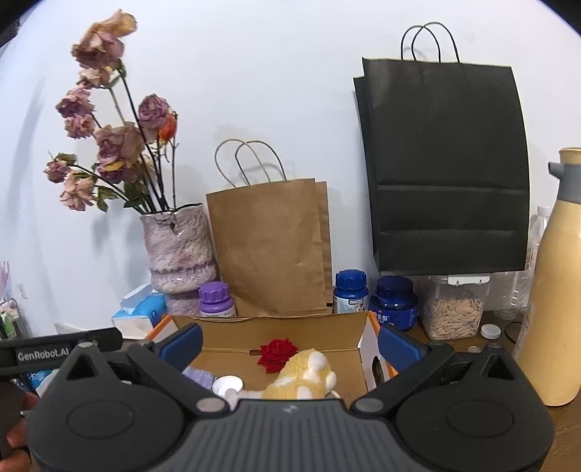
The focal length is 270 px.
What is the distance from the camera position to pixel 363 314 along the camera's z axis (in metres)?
0.38

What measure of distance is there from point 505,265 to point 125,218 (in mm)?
792

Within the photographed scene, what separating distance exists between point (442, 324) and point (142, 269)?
26.20 inches

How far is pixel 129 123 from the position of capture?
0.30m

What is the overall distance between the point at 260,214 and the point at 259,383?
0.846 feet

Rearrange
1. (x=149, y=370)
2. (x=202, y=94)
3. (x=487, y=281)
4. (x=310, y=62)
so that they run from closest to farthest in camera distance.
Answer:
(x=149, y=370) → (x=487, y=281) → (x=310, y=62) → (x=202, y=94)

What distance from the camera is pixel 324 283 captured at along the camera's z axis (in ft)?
1.50

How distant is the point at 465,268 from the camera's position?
33.2 centimetres

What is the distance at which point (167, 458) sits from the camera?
36 mm

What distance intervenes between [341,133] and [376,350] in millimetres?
354

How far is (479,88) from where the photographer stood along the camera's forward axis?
0.26 metres

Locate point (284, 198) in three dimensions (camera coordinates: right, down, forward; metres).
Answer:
(-0.011, -0.098, 0.411)

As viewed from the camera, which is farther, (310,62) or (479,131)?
(310,62)

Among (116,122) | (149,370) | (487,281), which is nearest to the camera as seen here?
(149,370)

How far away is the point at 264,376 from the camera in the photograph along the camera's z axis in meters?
0.36

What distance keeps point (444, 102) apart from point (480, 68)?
0.10 metres

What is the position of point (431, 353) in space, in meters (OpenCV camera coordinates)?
(0.047, 0.031, 0.078)

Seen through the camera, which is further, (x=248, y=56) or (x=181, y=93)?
(x=181, y=93)

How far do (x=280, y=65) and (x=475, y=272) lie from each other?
48.4 cm

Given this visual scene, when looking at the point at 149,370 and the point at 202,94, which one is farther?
the point at 202,94

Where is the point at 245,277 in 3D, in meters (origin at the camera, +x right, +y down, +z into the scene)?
(-0.081, 0.026, 0.468)

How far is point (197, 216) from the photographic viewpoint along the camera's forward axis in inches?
17.63

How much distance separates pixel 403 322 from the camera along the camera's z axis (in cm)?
41.6
